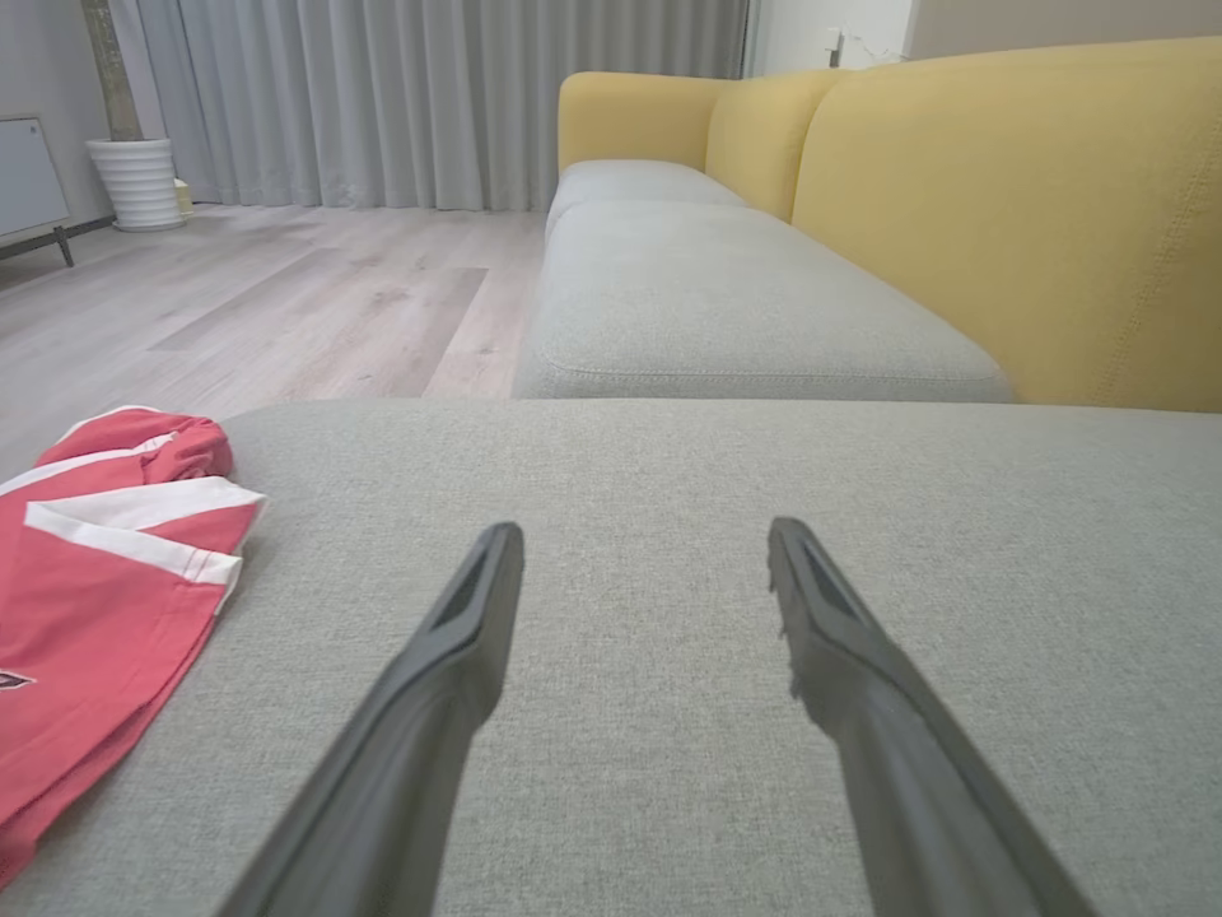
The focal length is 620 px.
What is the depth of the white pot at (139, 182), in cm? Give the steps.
True size ≈ 29.0 cm
Opposite edges: (106, 188), (175, 176)
Size in the image = √((175 - 106)² + (188 - 176)²) = 70 px
Distance = focal length · true size / size in the image = 620 · 29.0 / 70 = 256.9 cm
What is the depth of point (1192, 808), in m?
0.205
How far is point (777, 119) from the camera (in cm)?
167.0
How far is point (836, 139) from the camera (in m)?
1.309
